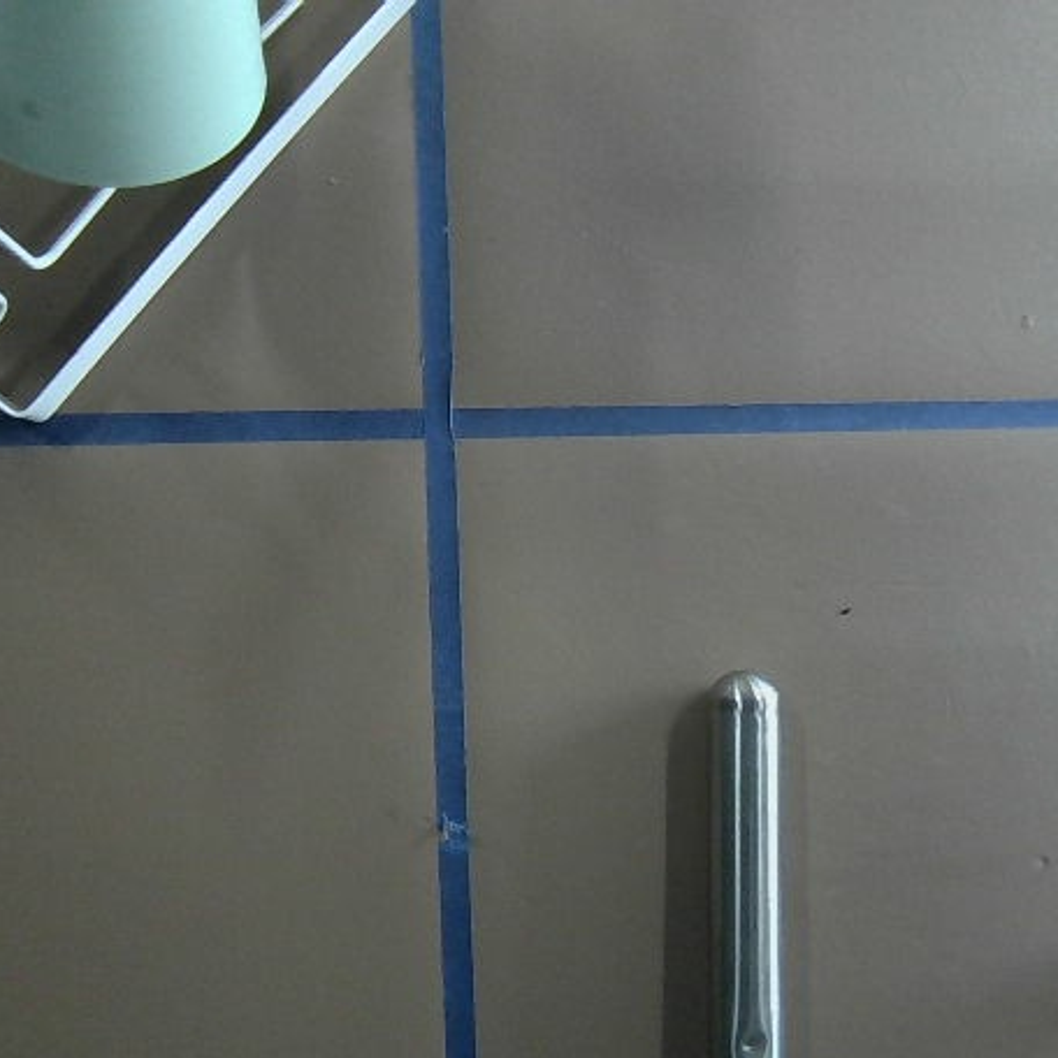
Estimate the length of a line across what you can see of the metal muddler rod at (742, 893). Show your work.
Real size: about 2.2 cm
Endpoints: (713, 893), (780, 893)
Apparent size = 780 - 713 = 67 px
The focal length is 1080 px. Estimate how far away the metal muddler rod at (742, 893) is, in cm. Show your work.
Depth = focal length * real size / apparent size = 1080 * 2.2 / 67 = 35.5 cm
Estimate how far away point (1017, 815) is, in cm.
38.1
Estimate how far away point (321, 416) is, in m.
0.348
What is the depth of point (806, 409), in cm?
37.0
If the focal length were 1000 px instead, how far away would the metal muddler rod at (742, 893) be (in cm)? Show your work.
Depth = focal length * real size / apparent size = 1000 * 2.2 / 67 = 32.8 cm
